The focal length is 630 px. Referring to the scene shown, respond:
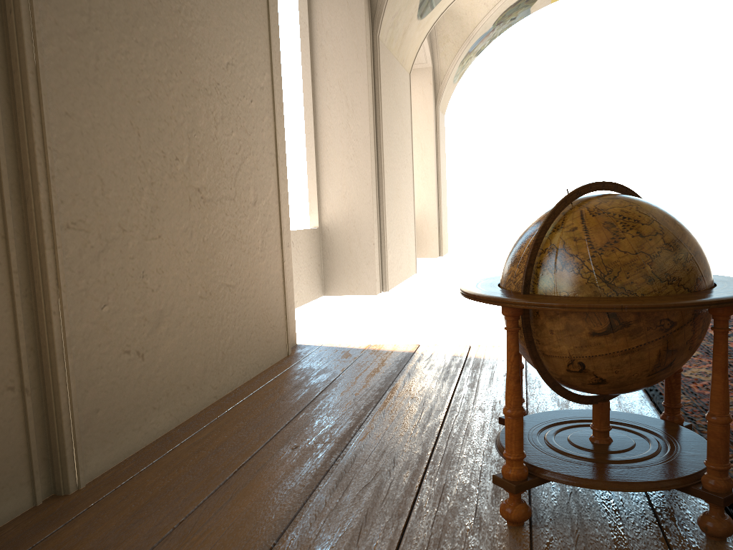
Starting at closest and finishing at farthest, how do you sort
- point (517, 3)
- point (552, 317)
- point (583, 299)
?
1. point (583, 299)
2. point (552, 317)
3. point (517, 3)

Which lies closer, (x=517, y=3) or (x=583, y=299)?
(x=583, y=299)

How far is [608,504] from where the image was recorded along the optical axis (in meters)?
2.85

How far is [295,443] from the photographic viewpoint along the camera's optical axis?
378cm

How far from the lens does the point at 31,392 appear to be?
308 cm

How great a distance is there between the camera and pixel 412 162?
13496 millimetres

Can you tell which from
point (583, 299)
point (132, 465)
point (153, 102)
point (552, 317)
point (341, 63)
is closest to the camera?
point (583, 299)

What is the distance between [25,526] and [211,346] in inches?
77.0

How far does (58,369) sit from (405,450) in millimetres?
1875

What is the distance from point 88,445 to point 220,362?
5.02ft

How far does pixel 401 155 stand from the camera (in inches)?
484

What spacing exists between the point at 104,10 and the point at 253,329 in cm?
271

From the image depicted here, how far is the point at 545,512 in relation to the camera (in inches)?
110

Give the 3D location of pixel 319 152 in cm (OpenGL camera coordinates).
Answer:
(-76, 219, -1034)

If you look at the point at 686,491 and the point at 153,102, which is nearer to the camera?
the point at 686,491

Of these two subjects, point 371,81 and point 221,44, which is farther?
point 371,81

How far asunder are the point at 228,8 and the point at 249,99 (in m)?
0.71

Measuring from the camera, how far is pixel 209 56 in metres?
4.70

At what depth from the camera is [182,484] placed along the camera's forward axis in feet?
10.7

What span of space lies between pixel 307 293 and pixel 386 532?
7254 mm

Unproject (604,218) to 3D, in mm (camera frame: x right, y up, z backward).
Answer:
(971, 281, -2589)

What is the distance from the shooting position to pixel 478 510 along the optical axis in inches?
112

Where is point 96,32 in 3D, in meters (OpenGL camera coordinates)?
(-1.47, 1.38, -3.45)
